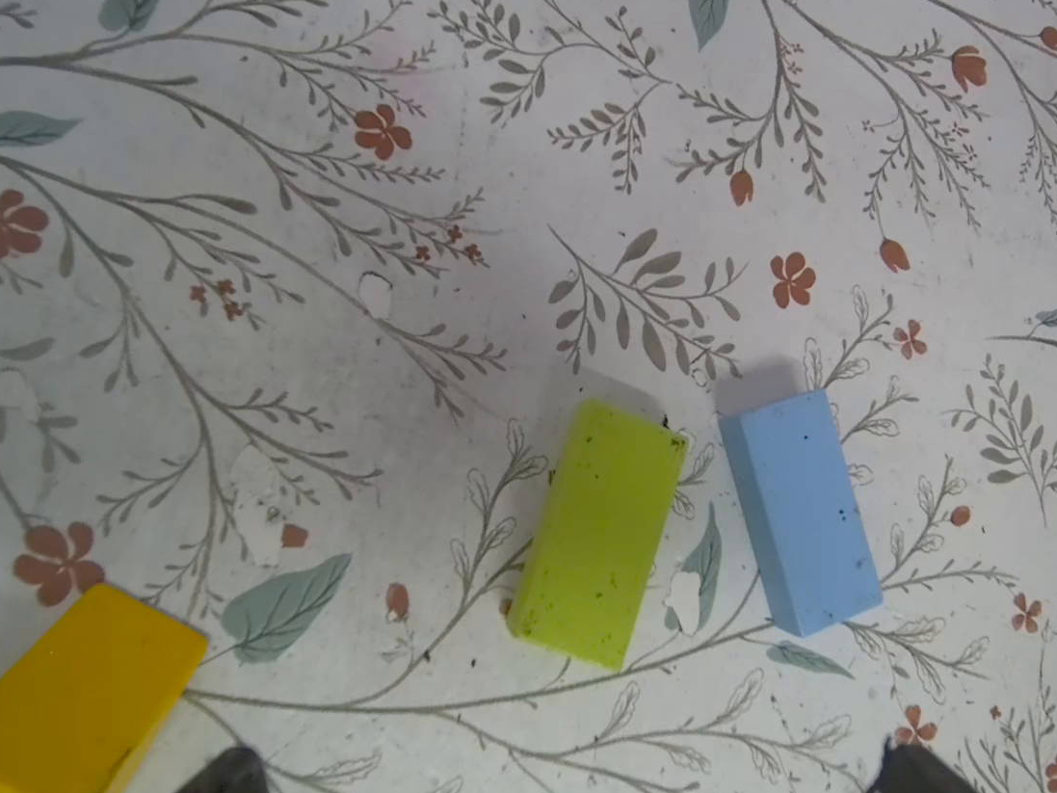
If the blue block located at (801, 510) got shoved away from the yellow block located at (61, 729), would it move to the right from the camera's view? Answer: yes
If someone meant to list the green block located at (598, 532) and the yellow block located at (61, 729) from left to right but mistakenly went right to left, which would they name first, the green block located at (598, 532) or the yellow block located at (61, 729)? Answer: the green block
Which side of the blue block located at (801, 510), left or right, should a spoon go if it must sit between the blue block located at (801, 510) and the green block located at (598, 532) in the picture? Answer: left
